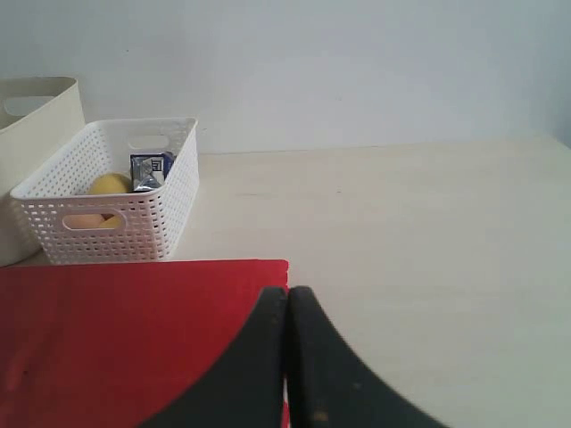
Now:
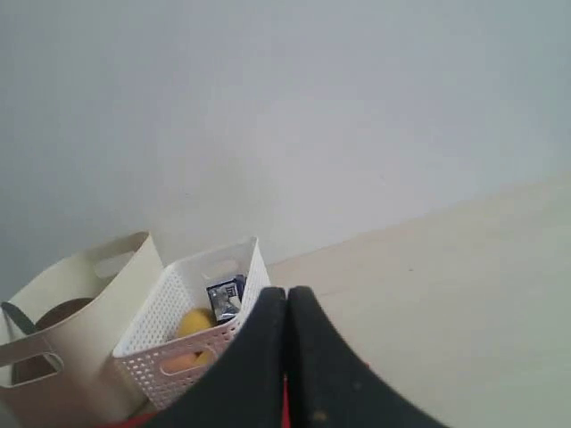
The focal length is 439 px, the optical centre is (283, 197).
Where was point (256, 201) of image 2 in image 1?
[203, 83]
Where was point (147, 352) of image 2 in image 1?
[50, 201]
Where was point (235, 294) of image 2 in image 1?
[160, 169]
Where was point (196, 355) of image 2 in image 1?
[106, 217]
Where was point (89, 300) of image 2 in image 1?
out of view
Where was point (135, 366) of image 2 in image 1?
[34, 212]
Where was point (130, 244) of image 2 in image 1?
[51, 88]
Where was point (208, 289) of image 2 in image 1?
[131, 156]
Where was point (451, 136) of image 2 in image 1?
[416, 75]
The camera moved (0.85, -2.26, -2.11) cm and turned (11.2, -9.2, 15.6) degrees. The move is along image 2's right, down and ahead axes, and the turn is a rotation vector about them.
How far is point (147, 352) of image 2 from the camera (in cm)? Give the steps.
Same point in image 1: (50, 201)
Lens distortion: small
With the camera's turn undone = (50, 201) rotated by (-11.2, 9.2, -15.6) degrees = (148, 336)
Disparity in y = 336 - 352 = -16 px
Pixels from centre = 336 - 197 = 139 px
Depth = (focal length * move down - pixels from centre * move ahead) / disparity = (439 * (-2.26) - 139 * (-2.11)) / (-16) = (-992.14 - (-293.29)) / (-16) = -698.85 / (-16) = 43.7 cm
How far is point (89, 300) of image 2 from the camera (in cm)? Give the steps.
Same point in image 1: out of view, so can't triangulate
Depth by eye ~ 54.0 cm
